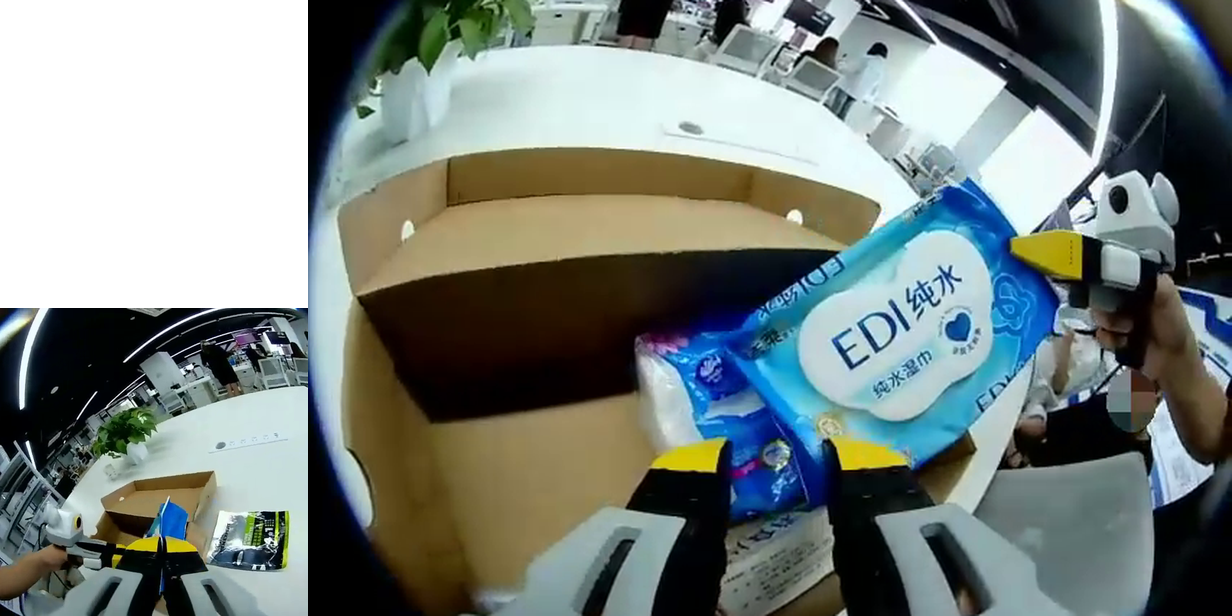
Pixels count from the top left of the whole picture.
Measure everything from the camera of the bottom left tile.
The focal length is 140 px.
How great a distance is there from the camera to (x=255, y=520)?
0.19 meters

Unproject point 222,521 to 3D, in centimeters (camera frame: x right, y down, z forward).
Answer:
(14.4, 12.3, 23.8)

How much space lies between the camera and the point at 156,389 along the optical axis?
199.35 inches

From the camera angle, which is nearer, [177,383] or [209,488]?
[209,488]

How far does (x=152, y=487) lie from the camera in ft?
1.45

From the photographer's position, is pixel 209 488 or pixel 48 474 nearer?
pixel 209 488

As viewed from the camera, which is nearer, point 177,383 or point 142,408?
point 142,408

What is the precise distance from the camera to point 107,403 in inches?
220.51

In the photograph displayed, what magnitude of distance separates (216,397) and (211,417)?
2815 mm

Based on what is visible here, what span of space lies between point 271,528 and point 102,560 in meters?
0.31

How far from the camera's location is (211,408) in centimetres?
79.3

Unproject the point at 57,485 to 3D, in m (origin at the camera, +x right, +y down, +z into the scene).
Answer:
(-1.890, 0.408, 2.130)

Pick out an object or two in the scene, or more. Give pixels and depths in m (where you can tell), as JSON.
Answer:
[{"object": "green-and-black packet", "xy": [252, 540], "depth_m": 0.167}, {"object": "white table", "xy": [283, 456]}]

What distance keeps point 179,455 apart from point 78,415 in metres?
6.28

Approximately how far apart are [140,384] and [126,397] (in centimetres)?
81.4

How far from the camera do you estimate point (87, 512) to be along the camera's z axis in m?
0.69

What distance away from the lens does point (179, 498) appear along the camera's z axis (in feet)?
1.05

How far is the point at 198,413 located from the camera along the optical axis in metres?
0.86
